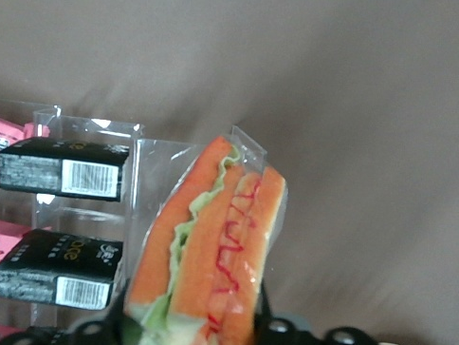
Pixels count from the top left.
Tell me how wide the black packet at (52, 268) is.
approx. 7.0 cm
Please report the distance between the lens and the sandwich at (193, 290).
approx. 12.8 cm
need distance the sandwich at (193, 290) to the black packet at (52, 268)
approx. 14.3 cm
